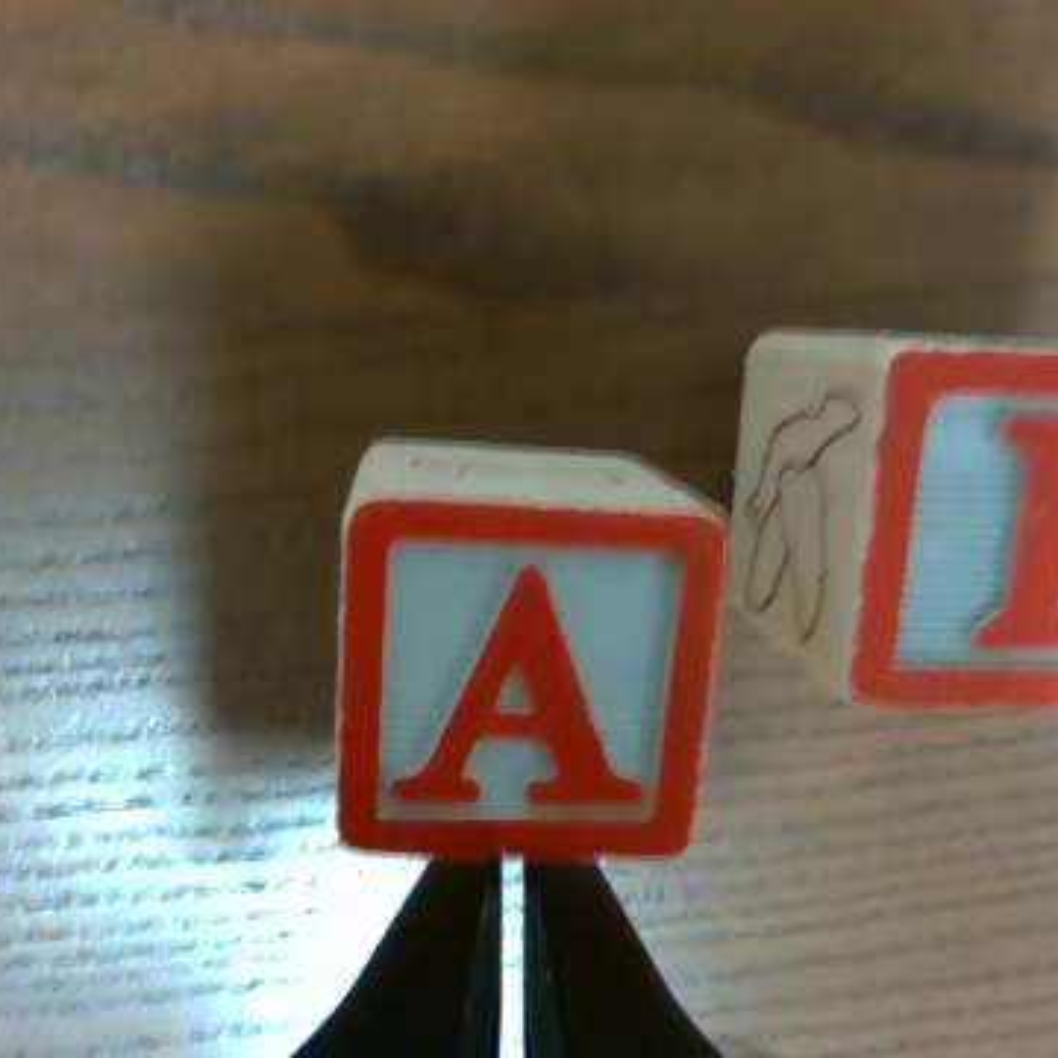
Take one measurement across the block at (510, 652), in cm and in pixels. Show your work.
Actual span ≈ 3.0 cm
Endpoints: (340, 643), (713, 664)
Span in the image = sqrt((713 - 340)^2 + (664 - 643)^2) = 374 px
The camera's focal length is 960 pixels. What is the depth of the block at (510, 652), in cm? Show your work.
Distance from the camera = focal length * actual span / span in the image = 960 * 3.0 / 374 = 7.7 cm
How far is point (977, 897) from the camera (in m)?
0.122
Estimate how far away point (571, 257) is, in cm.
9.8
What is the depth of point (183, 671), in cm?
10.3
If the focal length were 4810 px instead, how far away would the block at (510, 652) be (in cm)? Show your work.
Distance from the camera = focal length * actual span / span in the image = 4810 * 3.0 / 374 = 38.6 cm
